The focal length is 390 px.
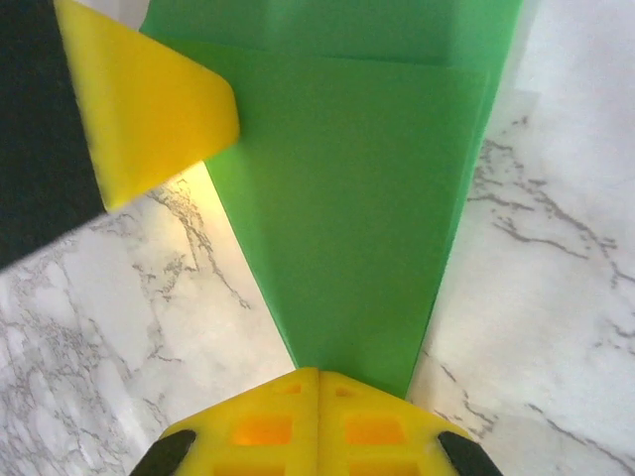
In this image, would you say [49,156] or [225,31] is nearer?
[49,156]

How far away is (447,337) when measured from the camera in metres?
0.077

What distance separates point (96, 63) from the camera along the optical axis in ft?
0.214

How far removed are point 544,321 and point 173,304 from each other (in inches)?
3.98

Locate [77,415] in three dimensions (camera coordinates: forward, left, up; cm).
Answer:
(16.8, 10.4, -7.6)

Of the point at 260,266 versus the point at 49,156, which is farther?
the point at 260,266

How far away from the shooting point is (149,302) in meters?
0.129

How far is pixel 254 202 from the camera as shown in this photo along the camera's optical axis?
3.87 inches

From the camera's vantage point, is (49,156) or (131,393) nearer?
(49,156)

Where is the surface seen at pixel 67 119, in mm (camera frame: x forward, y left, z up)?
(64, 42, 20)

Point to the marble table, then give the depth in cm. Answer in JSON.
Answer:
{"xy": [556, 258], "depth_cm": 6.5}

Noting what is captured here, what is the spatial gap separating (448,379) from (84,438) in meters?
0.166

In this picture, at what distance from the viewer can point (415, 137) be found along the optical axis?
74 mm

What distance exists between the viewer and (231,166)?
10.0 cm

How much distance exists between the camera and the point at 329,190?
86mm

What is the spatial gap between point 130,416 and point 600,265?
0.155 metres

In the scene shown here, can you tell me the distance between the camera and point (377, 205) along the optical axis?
0.264 feet
